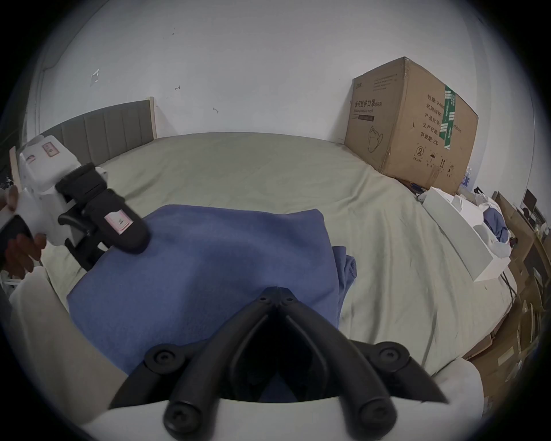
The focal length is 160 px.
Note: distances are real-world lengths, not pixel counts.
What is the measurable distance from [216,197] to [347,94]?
3.745 ft

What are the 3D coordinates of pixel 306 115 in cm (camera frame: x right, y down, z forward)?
(20.8, -71.2, 94.7)

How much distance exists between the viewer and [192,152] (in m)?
0.519

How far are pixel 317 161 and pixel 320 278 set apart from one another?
1.518 feet

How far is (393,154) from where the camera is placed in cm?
48.1

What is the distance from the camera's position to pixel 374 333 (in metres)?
0.108

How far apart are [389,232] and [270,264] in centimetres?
21.3

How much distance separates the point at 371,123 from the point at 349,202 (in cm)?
61.4

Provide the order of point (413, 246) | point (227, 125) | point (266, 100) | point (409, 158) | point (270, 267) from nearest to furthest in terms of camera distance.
point (270, 267), point (413, 246), point (409, 158), point (266, 100), point (227, 125)

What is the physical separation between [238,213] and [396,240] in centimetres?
23.7

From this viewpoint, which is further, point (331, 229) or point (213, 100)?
point (213, 100)

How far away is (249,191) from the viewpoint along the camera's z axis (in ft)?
0.958

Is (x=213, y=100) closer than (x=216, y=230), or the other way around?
(x=216, y=230)

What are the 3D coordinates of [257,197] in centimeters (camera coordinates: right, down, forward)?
(-3.0, -4.0, 27.7)

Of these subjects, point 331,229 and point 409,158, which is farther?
point 409,158

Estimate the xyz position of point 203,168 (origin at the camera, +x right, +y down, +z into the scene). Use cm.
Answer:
(-18.1, -13.3, 37.7)

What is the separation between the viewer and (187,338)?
0.088m

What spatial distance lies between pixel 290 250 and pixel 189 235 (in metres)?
0.102

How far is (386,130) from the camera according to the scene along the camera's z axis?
1.592 ft

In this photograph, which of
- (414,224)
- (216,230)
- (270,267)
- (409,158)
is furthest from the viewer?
(409,158)

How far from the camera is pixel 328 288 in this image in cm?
12.5

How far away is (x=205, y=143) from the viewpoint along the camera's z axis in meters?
0.648

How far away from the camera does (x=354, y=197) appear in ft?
1.013
